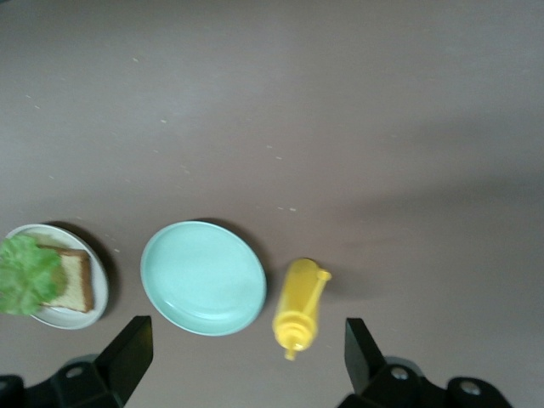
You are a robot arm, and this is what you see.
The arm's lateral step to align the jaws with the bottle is 3.6 cm to the right.
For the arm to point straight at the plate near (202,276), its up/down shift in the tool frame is 9.6 cm down.
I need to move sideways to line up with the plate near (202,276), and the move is 10.1 cm to the left.
